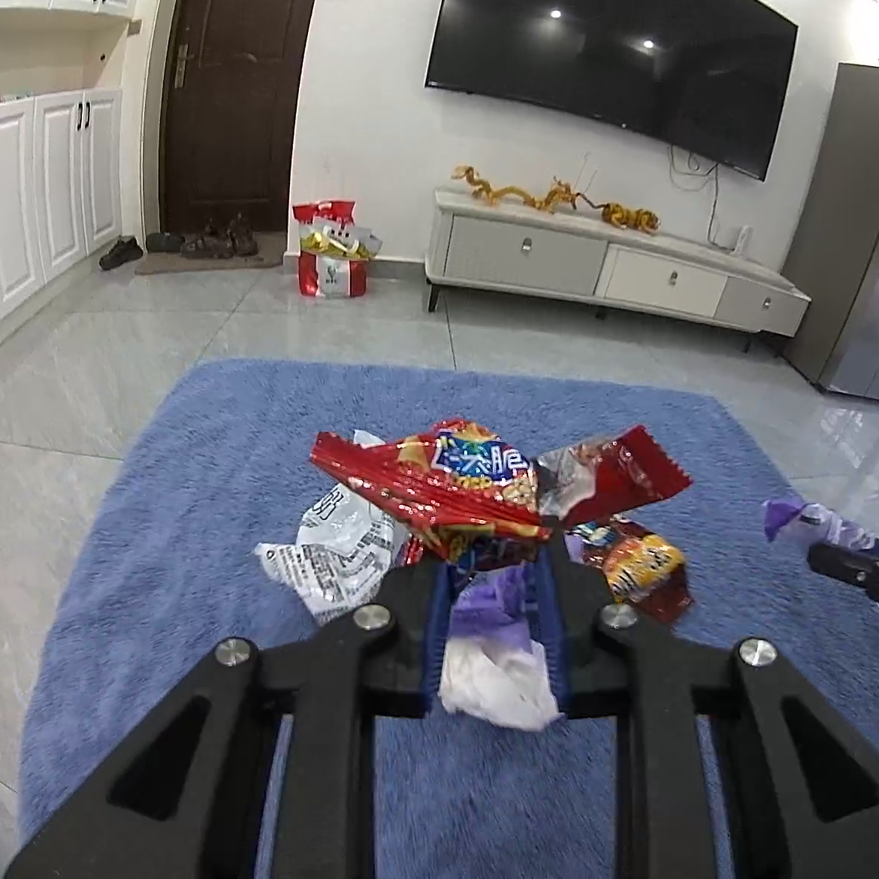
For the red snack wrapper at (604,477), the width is one inch.
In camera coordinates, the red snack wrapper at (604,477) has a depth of five inches.
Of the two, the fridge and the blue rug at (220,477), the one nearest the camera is the blue rug.
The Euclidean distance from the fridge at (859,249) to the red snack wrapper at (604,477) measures ninety inches.
